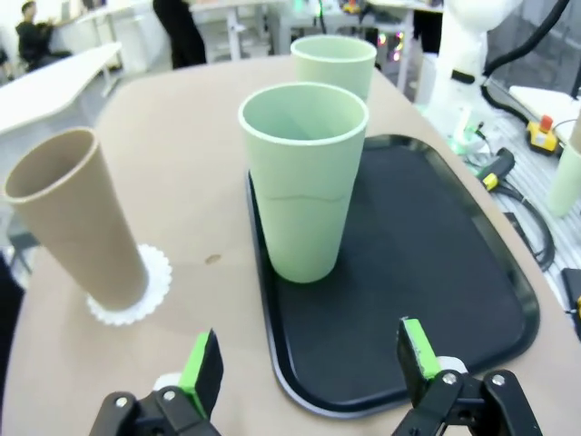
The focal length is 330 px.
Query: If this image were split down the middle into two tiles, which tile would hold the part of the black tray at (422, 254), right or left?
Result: right
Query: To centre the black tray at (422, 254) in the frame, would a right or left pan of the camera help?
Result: right
